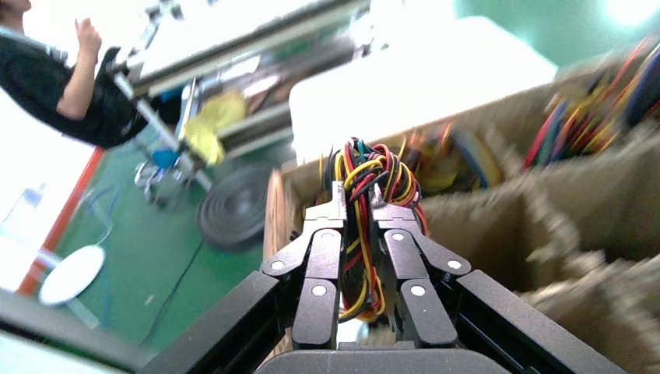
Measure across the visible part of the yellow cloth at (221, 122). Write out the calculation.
Actual span ≈ 33.9 cm
Edges: (195, 150), (245, 98)
Span in pixels = √((245 − 195)² + (150 − 98)²) = 72 px
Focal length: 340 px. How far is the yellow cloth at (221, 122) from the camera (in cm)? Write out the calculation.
Distance = focal length × actual span / span in pixels = 340 × 33.9 / 72 = 160.1 cm
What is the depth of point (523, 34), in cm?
191.2
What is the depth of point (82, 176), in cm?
311.6
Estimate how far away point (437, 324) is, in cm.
7.7
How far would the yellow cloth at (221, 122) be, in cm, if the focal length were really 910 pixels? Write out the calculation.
Distance = focal length × actual span / span in pixels = 910 × 33.9 / 72 = 428.5 cm
